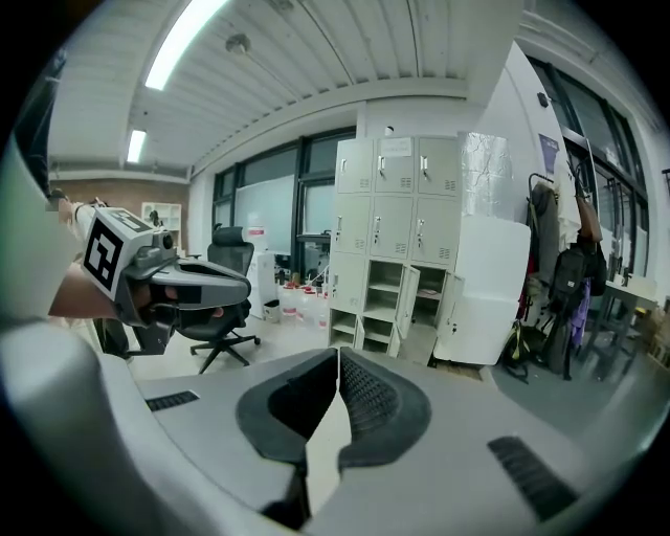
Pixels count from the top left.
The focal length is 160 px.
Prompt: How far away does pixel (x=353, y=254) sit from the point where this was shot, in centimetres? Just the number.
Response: 122.4

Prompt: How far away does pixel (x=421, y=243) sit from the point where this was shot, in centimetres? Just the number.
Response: 100.9

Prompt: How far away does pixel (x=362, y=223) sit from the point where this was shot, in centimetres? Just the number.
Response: 115.6

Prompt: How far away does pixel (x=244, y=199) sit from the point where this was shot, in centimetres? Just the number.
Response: 280.7

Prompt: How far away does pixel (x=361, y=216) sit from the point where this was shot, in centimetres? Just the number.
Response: 115.2

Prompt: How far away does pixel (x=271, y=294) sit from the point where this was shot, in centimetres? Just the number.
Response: 207.1

